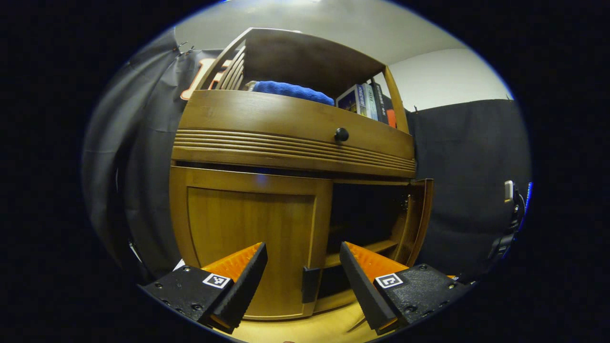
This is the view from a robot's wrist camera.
[request] How far away from the viewer does the surface at (332, 134) sit?
(1) 37 centimetres
(2) 26 centimetres
[reply] 2
[request] Which is closer: the surface at (346, 71), the surface at (237, 106)?
(1) the surface at (346, 71)
(2) the surface at (237, 106)
[reply] 2
[request] Along the viewing direction, how far away is the surface at (396, 177)?
(1) 14 centimetres
(2) 68 centimetres
(3) 31 centimetres
[reply] 3
[request] Is the surface at (292, 168) more in the foreground than the surface at (352, 158)?
(1) No
(2) Yes
[reply] 2
[request] Tell me the distance from the viewpoint to the surface at (283, 181).
(1) 34 centimetres
(2) 22 centimetres
(3) 53 centimetres
[reply] 2
